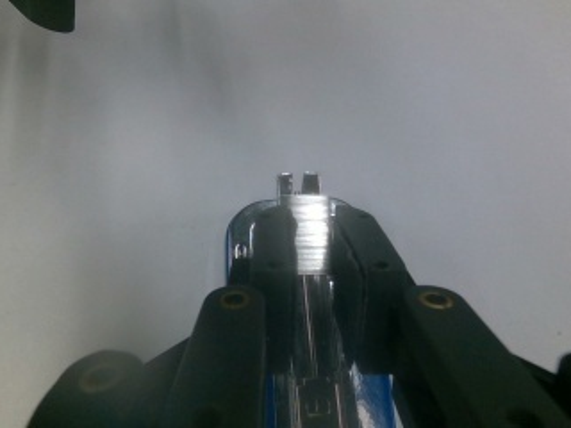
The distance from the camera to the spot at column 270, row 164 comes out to 0.184 m.
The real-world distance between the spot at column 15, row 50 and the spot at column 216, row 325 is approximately 0.244 m.
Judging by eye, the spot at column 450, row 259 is 0.163 m from the camera.
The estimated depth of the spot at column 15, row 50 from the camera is 0.221 m.
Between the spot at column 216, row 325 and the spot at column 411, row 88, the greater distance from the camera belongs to the spot at column 411, row 88.
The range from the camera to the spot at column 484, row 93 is 0.206 m.
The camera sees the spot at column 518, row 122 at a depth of 0.197 m.
